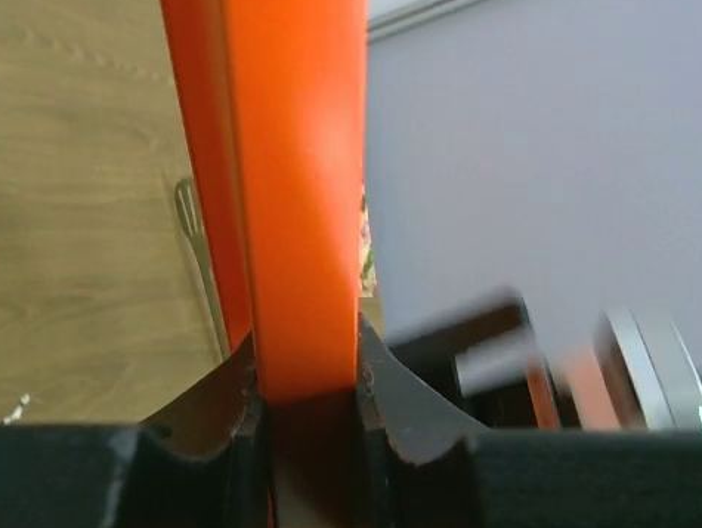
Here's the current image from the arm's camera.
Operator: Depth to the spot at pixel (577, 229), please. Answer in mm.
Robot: 857
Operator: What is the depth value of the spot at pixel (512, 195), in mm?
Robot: 897
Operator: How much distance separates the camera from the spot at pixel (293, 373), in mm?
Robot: 89
